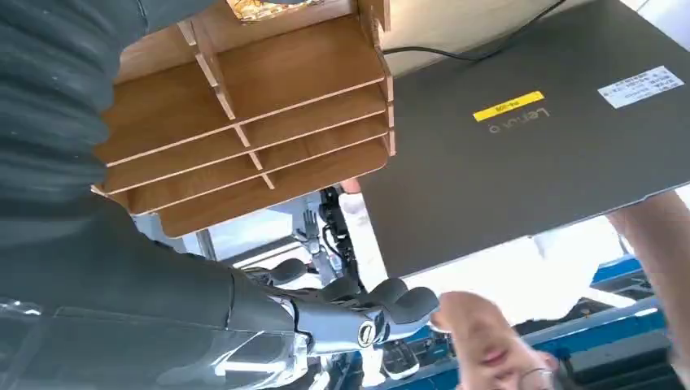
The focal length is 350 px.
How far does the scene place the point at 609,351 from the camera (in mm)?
3536

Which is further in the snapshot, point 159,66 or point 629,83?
point 629,83

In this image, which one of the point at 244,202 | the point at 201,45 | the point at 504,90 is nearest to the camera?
the point at 201,45

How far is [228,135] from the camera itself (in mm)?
255

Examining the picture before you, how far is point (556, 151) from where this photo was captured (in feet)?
1.162

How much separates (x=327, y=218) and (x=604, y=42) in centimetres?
193.0

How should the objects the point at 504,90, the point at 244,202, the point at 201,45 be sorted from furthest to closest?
the point at 504,90
the point at 244,202
the point at 201,45

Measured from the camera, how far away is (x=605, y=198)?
12.53 inches

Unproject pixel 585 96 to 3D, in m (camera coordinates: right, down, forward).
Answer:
(0.258, -0.109, 0.375)

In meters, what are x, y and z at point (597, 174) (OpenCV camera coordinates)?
(0.240, -0.022, 0.331)

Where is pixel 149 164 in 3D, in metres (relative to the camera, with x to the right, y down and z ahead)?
(-0.141, -0.024, 0.252)

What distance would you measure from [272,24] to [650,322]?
5.039 m

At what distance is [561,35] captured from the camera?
42.5cm

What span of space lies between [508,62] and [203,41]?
0.368 metres

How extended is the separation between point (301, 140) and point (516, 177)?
219 mm

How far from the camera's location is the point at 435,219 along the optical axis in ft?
1.164

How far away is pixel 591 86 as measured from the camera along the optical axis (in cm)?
37.9

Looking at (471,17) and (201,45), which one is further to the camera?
(471,17)

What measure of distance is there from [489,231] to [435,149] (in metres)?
0.112

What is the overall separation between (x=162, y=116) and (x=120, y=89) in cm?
3.8

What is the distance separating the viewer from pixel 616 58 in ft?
1.269

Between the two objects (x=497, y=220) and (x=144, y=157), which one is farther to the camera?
(x=497, y=220)

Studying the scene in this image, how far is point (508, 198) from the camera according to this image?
34.5 cm
